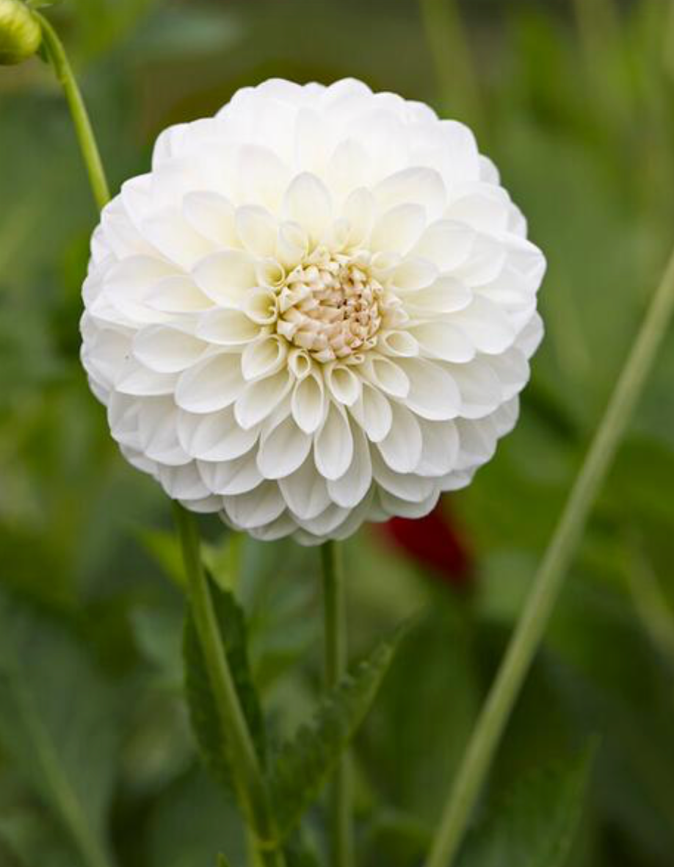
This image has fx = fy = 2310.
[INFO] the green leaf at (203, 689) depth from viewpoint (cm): 51.3
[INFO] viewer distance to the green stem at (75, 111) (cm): 47.0
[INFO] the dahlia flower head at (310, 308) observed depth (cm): 46.1
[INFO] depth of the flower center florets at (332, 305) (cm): 46.1
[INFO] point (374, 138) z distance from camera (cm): 46.5
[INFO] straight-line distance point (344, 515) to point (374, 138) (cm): 7.6
